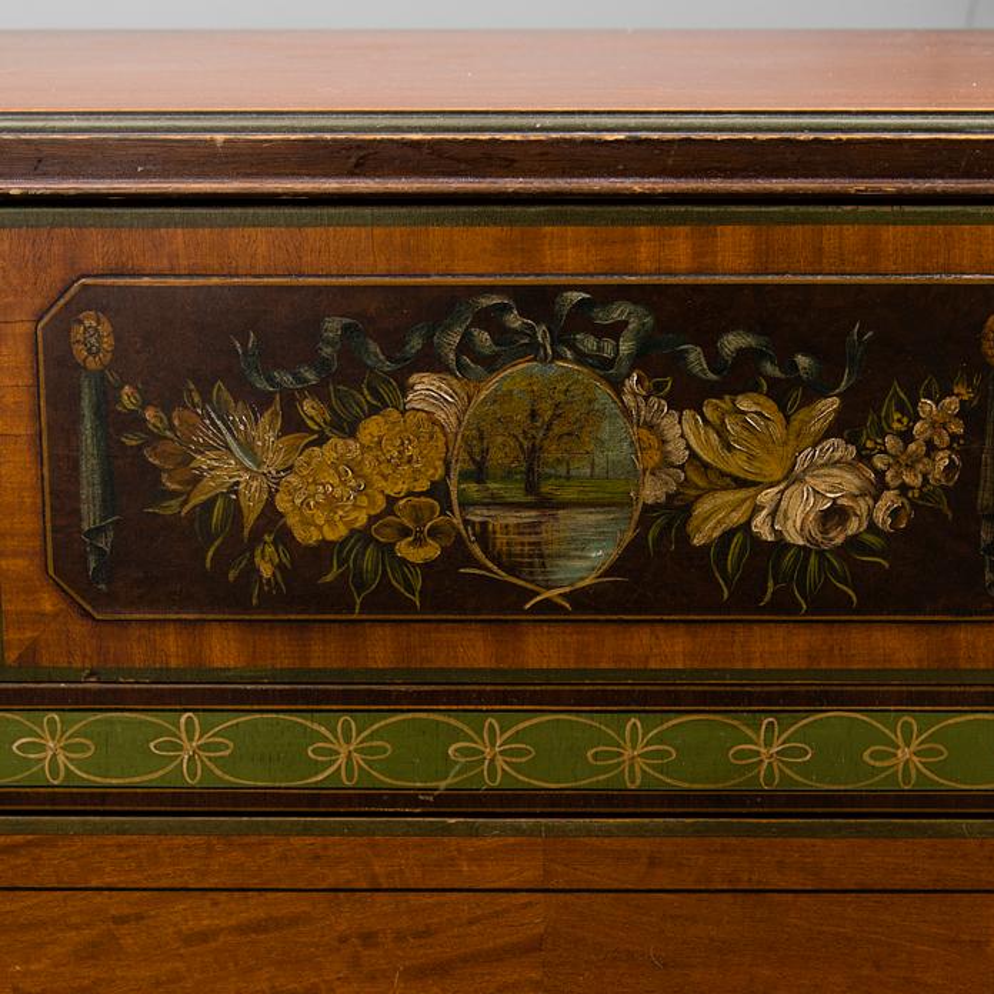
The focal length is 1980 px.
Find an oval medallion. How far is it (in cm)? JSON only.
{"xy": [546, 474], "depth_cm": 70.9}
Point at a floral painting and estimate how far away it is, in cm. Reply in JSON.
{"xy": [546, 450], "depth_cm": 70.8}
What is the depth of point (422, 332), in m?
0.702
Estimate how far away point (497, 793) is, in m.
0.739
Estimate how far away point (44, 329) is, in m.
0.703
